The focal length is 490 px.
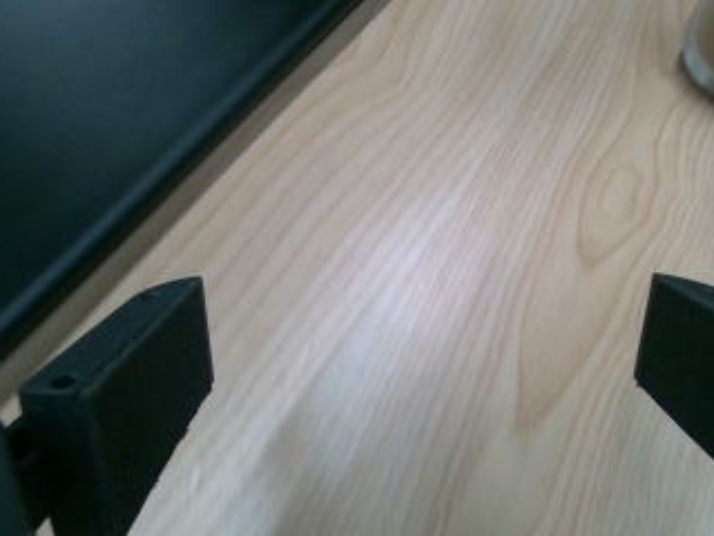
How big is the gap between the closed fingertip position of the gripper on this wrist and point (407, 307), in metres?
0.061

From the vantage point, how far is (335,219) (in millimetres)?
193

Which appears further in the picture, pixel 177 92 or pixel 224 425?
pixel 177 92

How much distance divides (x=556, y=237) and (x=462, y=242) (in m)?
0.036

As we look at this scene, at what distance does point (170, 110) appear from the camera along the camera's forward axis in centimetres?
22.0

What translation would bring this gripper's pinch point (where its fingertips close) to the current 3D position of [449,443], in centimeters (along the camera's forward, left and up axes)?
(3.7, -1.6, -4.7)

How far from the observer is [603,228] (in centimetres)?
18.5

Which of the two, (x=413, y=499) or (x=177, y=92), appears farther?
(x=177, y=92)

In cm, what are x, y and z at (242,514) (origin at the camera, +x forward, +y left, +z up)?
(14.3, 3.4, -7.3)

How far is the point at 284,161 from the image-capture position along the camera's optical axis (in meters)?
0.209

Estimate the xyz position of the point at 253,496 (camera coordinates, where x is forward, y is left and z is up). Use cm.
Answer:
(14.5, 3.1, -6.8)

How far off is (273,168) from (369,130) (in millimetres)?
46

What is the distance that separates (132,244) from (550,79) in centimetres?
19.9

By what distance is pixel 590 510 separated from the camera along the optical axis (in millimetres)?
139

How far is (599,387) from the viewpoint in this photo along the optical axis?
0.156 m

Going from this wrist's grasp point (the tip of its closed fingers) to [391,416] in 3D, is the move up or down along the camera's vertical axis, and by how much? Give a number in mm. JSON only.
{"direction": "down", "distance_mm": 41}

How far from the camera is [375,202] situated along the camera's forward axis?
196 mm

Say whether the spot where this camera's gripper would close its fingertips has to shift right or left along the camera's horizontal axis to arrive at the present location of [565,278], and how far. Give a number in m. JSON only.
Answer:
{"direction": "right", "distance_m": 0.064}

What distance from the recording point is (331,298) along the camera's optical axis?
0.175 metres

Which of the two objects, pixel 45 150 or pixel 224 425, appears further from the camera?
pixel 45 150

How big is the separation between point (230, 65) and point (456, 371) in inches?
6.91

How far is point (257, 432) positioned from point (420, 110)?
0.153 meters

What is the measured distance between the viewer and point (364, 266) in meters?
0.181

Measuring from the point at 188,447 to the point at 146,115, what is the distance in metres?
0.147

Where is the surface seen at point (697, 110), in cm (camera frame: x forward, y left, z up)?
(21.3, -15.4, 7.1)
